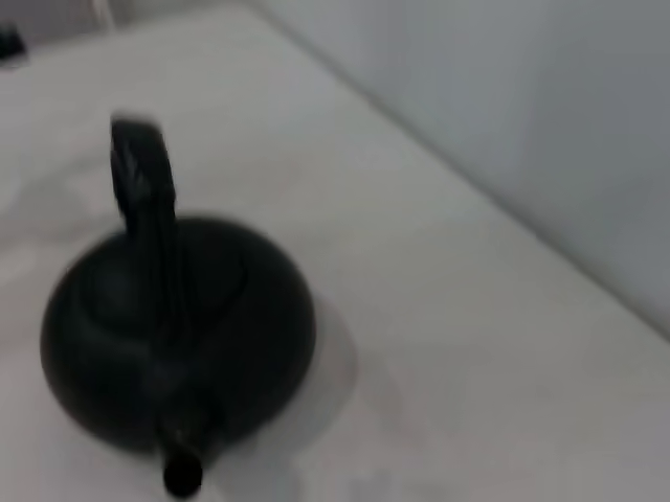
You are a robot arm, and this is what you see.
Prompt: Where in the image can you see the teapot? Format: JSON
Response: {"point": [179, 325]}

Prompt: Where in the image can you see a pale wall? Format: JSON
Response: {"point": [523, 116]}

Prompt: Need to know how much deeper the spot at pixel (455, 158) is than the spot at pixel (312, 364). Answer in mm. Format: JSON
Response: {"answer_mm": 123}

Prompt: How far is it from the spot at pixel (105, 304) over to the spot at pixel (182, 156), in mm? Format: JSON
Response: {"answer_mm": 257}

